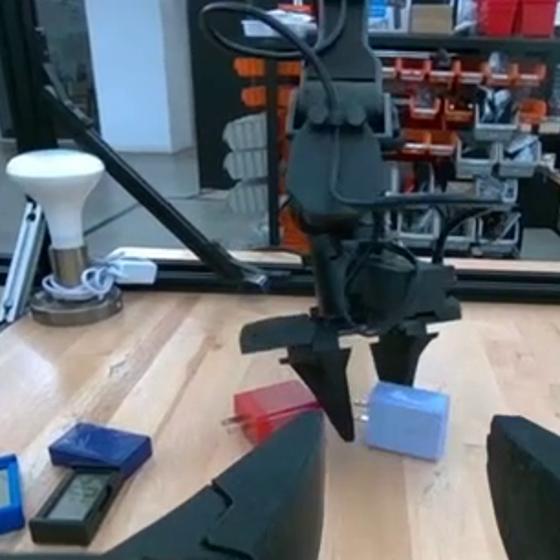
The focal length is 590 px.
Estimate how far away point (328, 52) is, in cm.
43.5
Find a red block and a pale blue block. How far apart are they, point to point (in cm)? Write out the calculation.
Red block: pixel (268, 405), depth ≈ 45.2 cm
Pale blue block: pixel (407, 423), depth ≈ 43.3 cm
Gap across the image ≈ 10.5 cm
Depth gap = 45.2 - 43.3 = 1.9 cm
Total distance = √(gap across the image² + depth gap²) = √(10.5² + 1.9²) = 10.7 cm
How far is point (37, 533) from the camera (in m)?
0.348
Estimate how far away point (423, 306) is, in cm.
41.3
